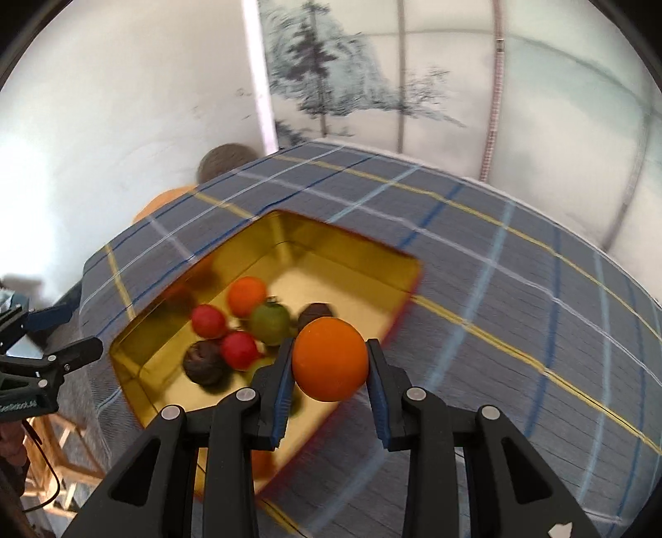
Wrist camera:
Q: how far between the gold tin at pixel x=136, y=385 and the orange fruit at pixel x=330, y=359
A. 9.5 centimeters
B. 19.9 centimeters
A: B. 19.9 centimeters
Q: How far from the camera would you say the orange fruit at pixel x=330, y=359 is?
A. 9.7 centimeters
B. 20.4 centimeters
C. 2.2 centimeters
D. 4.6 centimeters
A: A. 9.7 centimeters
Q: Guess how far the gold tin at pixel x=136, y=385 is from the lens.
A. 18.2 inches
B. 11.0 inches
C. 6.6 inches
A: C. 6.6 inches
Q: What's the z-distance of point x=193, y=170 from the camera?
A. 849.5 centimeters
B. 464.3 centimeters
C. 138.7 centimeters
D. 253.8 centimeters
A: C. 138.7 centimeters
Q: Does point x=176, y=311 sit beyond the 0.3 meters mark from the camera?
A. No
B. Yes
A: A. No
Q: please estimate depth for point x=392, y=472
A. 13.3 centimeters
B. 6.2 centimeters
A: A. 13.3 centimeters
